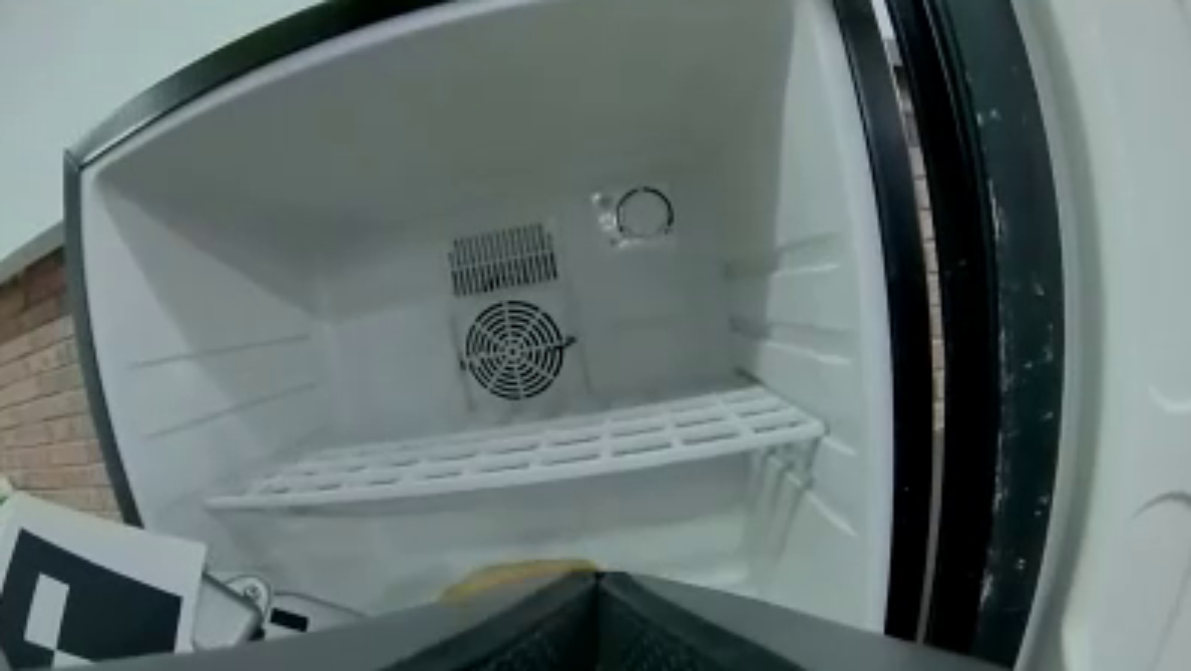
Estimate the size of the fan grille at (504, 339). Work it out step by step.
Actual size ≈ 8.3 cm
Edge pixels: (479, 314), (549, 384)
Size in the image = √((549 − 479)² + (384 − 314)²) = 99 px
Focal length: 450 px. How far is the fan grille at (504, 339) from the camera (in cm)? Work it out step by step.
Depth = focal length × actual size / size in the image = 450 × 8.3 / 99 = 37.7 cm
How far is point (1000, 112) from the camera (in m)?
0.10
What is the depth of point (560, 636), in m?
0.09
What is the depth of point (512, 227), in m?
0.36
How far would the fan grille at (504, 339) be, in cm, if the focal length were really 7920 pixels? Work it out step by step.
Depth = focal length × actual size / size in the image = 7920 × 8.3 / 99 = 664.0 cm
